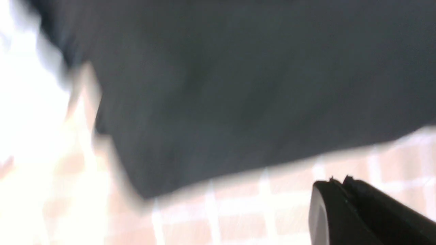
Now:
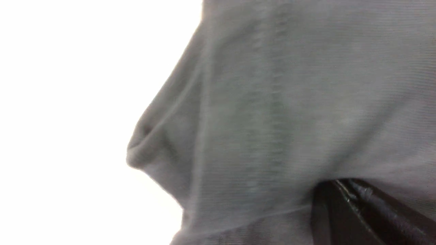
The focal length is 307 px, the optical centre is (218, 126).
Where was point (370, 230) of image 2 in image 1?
on the gripper
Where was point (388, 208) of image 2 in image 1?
on the gripper
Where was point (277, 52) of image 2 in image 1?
out of view
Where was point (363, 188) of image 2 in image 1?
on the gripper
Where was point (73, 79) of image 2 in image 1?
out of view
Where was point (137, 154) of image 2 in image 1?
out of view
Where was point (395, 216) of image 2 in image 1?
on the gripper
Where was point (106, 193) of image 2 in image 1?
out of view
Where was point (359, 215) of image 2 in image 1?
on the gripper
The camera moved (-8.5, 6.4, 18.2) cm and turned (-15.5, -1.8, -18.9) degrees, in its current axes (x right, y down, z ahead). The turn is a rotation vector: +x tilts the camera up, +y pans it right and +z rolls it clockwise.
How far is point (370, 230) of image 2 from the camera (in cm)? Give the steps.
In image 1: it moves with the camera, so can't triangulate
Estimated depth ~ 9.0 cm
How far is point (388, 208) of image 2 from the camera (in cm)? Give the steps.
In image 1: it moves with the camera, so can't triangulate
Estimated depth ~ 8.8 cm
